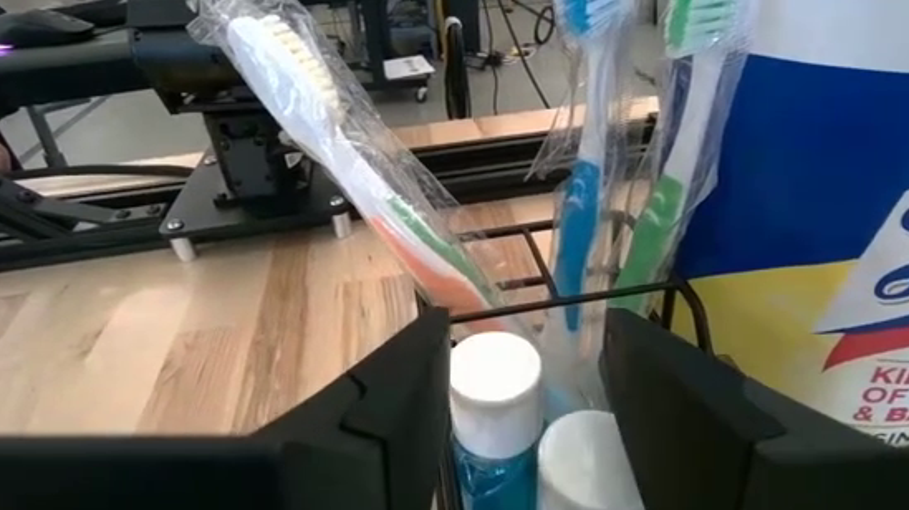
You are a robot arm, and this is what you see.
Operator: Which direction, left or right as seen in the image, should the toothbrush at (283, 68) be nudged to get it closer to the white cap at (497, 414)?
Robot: right
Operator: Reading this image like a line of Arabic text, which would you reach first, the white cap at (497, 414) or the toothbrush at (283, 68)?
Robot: the white cap
